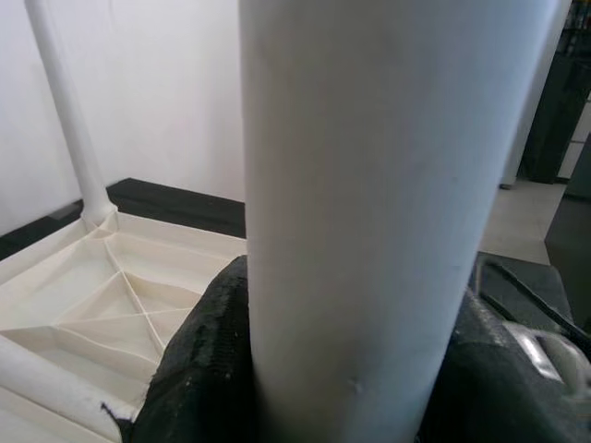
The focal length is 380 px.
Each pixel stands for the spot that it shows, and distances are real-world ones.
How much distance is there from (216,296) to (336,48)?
0.047 metres

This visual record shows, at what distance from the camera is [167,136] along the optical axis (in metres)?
0.851

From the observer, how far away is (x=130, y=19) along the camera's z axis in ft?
2.275

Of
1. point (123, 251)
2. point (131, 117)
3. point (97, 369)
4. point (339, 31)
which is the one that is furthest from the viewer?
point (131, 117)

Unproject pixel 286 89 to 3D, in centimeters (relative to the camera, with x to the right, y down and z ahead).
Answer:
(-0.2, -1.7, 4.9)

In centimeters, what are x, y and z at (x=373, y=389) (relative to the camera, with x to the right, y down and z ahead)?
(1.1, 2.5, 5.5)

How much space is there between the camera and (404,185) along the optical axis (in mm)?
51

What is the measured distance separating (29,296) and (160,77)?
1.852ft

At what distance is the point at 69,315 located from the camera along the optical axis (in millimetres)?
349

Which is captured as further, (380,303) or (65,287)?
(65,287)

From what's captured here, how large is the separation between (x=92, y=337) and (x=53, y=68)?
286 mm

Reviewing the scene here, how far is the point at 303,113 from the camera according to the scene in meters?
0.049

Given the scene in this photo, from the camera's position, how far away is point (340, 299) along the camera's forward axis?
0.053m

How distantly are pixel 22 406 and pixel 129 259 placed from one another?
17.4 cm

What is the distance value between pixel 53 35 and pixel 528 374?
1.613 ft

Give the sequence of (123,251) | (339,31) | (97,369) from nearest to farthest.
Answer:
(339,31), (97,369), (123,251)

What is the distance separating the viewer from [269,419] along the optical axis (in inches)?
2.47

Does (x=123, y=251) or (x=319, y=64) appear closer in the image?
(x=319, y=64)

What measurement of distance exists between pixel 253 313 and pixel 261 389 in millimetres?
13

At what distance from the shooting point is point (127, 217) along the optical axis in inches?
18.74

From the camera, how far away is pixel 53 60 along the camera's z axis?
0.395 meters

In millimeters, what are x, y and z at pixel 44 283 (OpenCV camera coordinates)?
(-261, 64, 383)

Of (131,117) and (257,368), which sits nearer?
(257,368)
